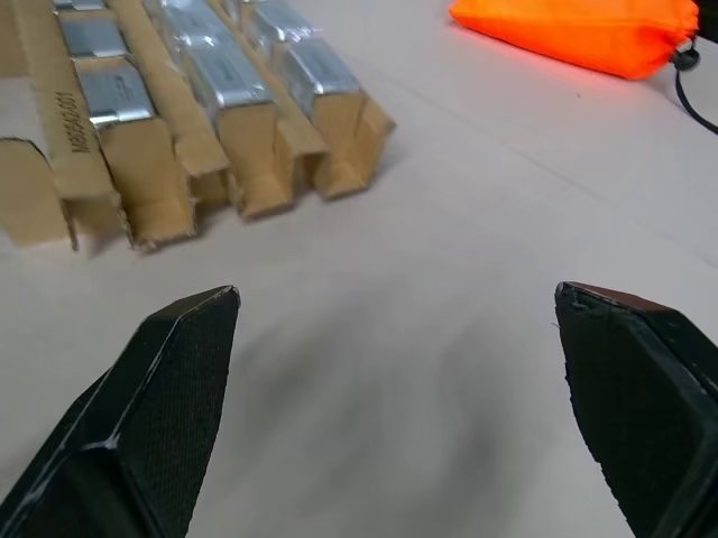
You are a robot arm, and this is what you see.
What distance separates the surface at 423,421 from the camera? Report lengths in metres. 0.156 metres
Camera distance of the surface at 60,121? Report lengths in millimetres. 178 millimetres
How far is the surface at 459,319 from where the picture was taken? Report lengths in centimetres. 18.8 centimetres
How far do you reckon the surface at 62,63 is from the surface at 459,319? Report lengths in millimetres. 218 millimetres
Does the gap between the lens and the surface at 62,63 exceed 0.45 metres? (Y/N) N
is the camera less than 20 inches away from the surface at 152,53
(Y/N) Y
